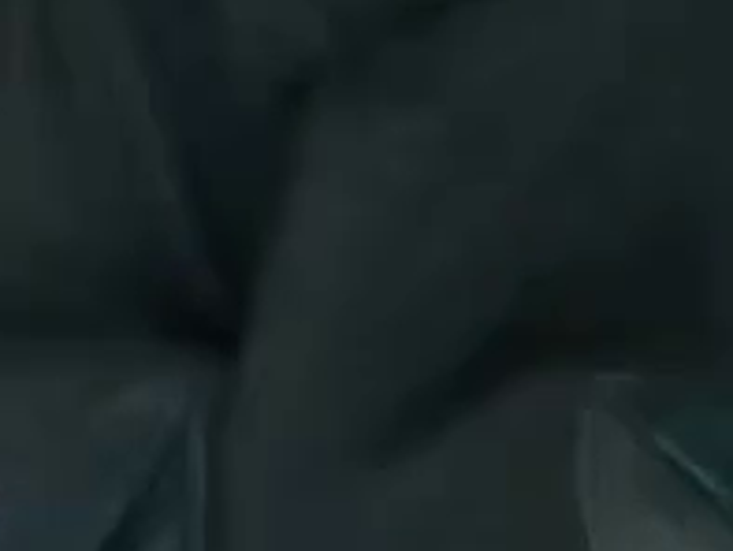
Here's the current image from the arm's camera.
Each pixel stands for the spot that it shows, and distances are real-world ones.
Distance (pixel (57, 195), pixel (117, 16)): 41mm
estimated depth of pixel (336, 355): 269mm
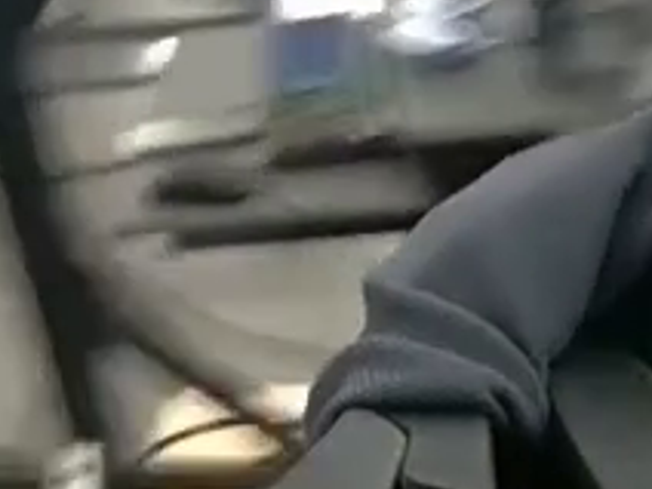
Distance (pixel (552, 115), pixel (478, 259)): 995mm
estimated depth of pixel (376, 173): 1104mm
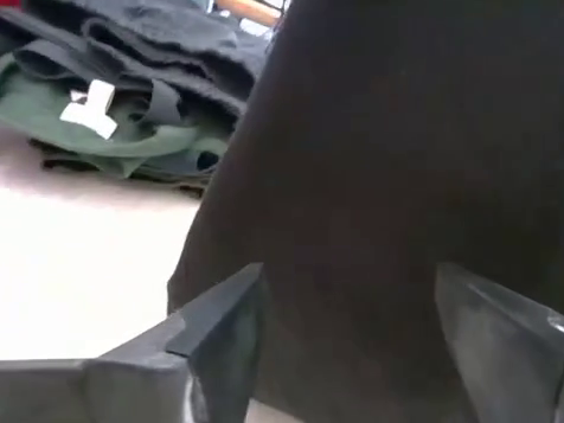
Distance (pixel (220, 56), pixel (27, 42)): 181mm
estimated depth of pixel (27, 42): 390mm
